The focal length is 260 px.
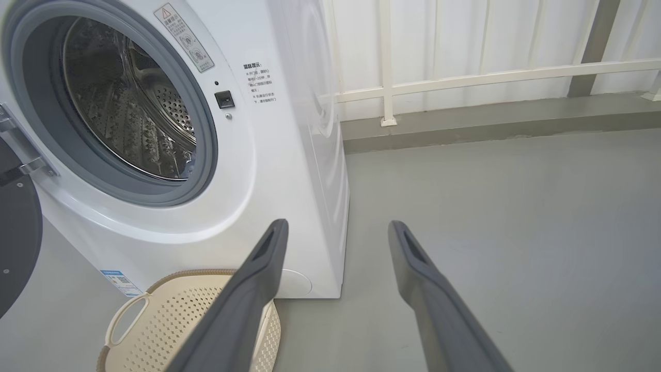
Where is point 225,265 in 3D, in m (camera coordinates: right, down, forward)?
(-0.211, 0.162, 0.511)

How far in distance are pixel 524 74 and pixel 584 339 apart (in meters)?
0.958

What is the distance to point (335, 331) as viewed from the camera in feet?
1.656

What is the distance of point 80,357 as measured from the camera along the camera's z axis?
553mm

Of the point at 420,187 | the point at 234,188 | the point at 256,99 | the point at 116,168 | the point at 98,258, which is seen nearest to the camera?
the point at 256,99

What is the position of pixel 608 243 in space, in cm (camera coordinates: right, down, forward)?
(62.3, 12.7, 53.2)

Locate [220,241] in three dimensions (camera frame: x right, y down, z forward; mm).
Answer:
(-203, 103, 469)

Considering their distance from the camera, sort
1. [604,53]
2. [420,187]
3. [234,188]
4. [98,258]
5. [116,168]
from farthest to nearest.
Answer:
[604,53]
[420,187]
[98,258]
[116,168]
[234,188]

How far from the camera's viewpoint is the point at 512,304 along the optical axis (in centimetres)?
47.6

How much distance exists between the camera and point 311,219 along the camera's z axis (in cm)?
41.8

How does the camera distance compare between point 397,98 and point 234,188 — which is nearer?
point 234,188

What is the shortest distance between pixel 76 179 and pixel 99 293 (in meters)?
0.450

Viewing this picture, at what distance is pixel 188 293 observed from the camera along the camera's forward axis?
1.793ft

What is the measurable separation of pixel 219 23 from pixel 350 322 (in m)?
0.545

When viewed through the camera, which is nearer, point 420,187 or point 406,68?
point 420,187

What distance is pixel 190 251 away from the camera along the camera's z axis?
19.58 inches

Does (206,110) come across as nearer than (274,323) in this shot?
Yes

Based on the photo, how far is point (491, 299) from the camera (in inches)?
19.36

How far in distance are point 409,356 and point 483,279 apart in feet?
0.756

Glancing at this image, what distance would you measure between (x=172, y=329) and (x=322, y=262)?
0.375 metres

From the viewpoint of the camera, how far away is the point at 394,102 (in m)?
1.134

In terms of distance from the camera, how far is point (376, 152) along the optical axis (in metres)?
1.096

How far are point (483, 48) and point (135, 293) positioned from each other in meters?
1.376
